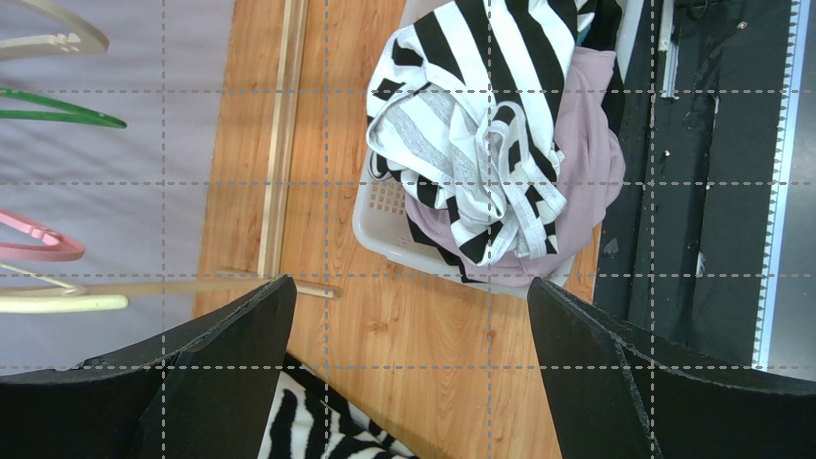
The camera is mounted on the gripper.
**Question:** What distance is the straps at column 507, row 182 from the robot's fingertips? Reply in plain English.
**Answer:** Something like 0.182m.

